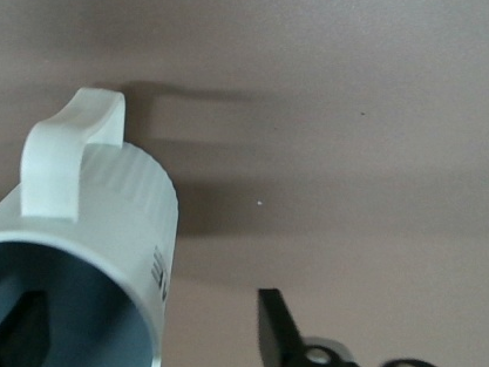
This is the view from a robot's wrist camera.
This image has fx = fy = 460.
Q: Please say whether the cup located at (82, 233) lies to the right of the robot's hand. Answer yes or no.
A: No.
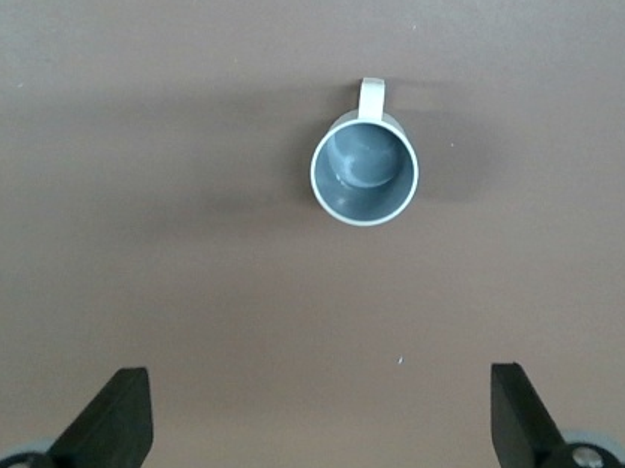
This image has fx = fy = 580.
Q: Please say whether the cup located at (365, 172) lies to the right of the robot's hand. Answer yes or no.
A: Yes.
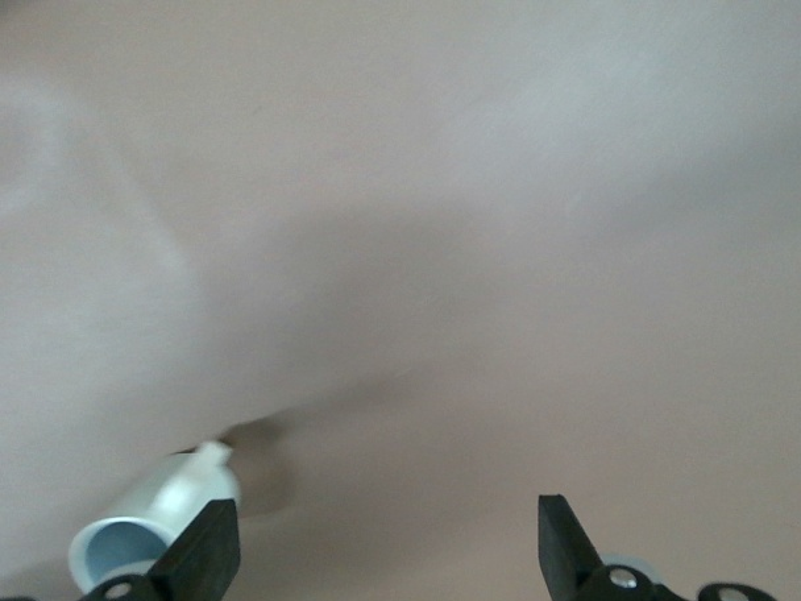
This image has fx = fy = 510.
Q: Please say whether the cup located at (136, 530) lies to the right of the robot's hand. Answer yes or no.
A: No.
